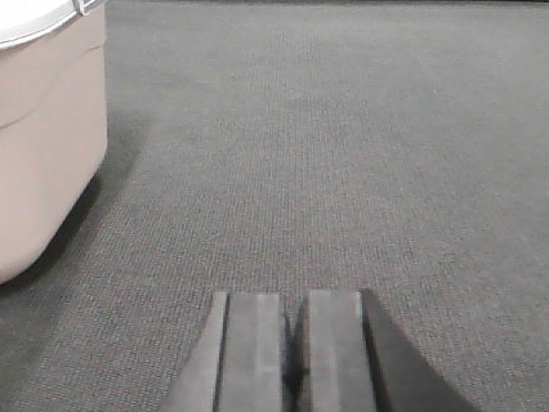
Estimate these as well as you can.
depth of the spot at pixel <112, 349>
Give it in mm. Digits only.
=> 298
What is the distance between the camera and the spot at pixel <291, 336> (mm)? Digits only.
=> 102
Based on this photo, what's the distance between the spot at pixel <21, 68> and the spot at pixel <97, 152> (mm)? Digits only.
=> 143
